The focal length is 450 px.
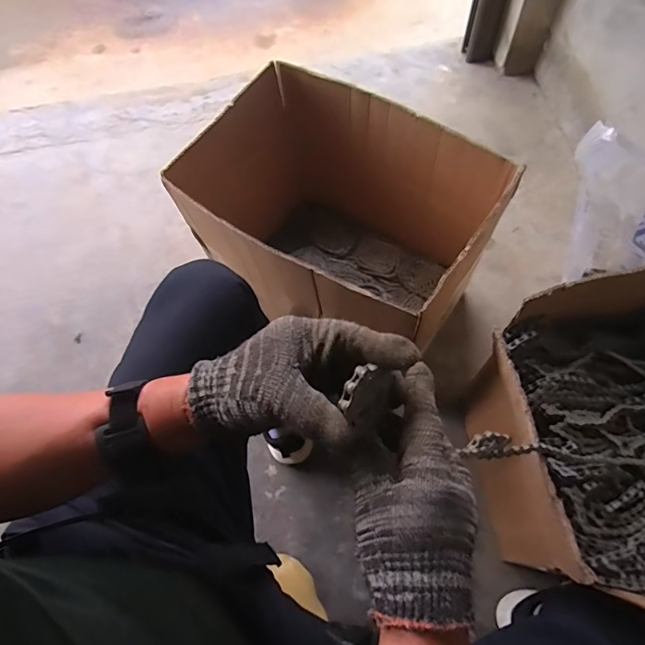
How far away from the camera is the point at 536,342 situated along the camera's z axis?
620 millimetres

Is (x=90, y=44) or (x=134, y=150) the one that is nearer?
(x=134, y=150)

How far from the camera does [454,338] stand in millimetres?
1015

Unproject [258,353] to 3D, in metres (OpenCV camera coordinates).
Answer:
(-0.046, 0.022, 0.320)

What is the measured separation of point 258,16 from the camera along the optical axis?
1663 mm

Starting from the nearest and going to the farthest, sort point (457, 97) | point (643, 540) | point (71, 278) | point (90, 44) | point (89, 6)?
point (643, 540) → point (71, 278) → point (457, 97) → point (90, 44) → point (89, 6)

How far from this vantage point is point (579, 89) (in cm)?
107.2

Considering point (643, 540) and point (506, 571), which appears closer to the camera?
point (643, 540)

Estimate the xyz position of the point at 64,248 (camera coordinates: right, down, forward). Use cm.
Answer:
(-63.0, -18.1, 110.1)

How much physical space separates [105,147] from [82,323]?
0.55 metres

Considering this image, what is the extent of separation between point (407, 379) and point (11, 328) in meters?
1.04

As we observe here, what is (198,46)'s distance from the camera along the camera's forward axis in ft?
5.43

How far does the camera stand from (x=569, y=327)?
0.64 metres

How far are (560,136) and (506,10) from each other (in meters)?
0.34

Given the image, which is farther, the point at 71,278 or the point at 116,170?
the point at 116,170

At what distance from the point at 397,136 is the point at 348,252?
0.29 m

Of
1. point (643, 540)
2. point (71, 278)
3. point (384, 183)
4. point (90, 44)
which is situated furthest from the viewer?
point (90, 44)

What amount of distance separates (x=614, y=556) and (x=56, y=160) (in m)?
1.50

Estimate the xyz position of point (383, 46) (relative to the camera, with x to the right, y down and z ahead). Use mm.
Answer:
(214, -965, 1573)

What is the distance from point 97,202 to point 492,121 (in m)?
1.05

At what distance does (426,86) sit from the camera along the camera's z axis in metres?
1.26

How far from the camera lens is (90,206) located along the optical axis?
1.16 metres

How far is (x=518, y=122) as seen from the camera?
1191mm
